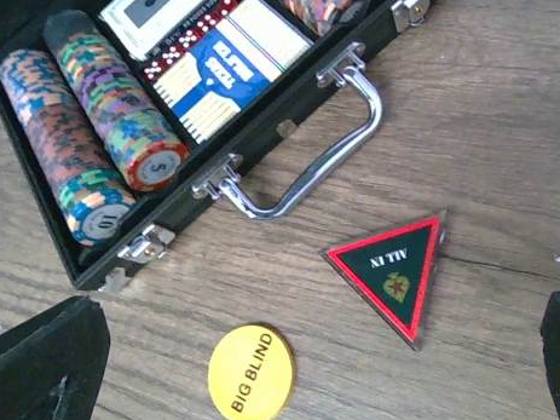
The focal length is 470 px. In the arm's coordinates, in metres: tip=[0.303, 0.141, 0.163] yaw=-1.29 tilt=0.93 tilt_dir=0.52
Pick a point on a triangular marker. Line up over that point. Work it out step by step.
Triangular marker: pixel (388, 266)
Spot straight below the gripper: (420, 361)
Gap right in the picture: about -0.011 m
Gap up in the picture: about 0.043 m
Picture right, in the arm's axes = (cos(yaw), sin(yaw)) = (cos(-1.29), sin(-1.29)) = (0.277, -0.961)
Picture up, in the arm's axes = (-sin(yaw), cos(yaw)) = (0.961, 0.277)
Move = gap right * picture right + gap up * picture up = -0.011 * (0.277, -0.961) + 0.043 * (0.961, 0.277) = (0.038, 0.022) m
Goal = tip + move = (0.303, 0.141) + (0.038, 0.022) = (0.341, 0.163) m
Distance to move = sqrt(0.038^2 + 0.022^2) = 0.044 m
Already lined up (within 0.02 m)? 0.044 >= 0.02, so no
